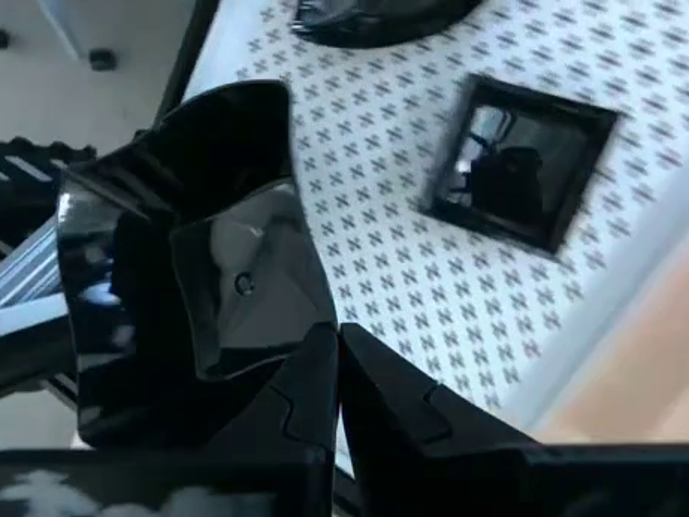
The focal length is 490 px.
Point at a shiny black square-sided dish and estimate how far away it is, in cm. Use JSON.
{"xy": [528, 136], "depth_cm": 20.1}
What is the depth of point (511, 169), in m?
0.204
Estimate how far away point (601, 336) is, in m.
0.212
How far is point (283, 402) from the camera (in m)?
0.069
